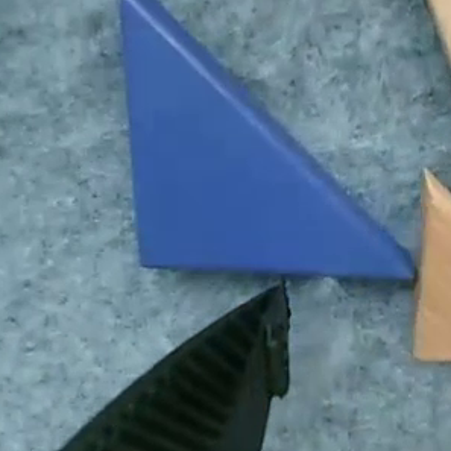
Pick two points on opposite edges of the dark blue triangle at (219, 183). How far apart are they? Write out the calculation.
True span ≈ 3.4 cm
Endpoints: (141, 261), (278, 125)
Apparent span = √((278 − 141)² + (261 − 125)²) = 193 px
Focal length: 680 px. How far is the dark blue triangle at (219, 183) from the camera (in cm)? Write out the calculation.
Depth = focal length × true span / apparent span = 680 × 3.4 / 193 = 12.0 cm
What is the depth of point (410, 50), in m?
0.113
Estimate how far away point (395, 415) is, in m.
0.135
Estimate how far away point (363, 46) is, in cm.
11.3
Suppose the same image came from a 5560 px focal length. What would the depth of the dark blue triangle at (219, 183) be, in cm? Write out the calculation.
Depth = focal length × true span / apparent span = 5560 × 3.4 / 193 = 97.9 cm
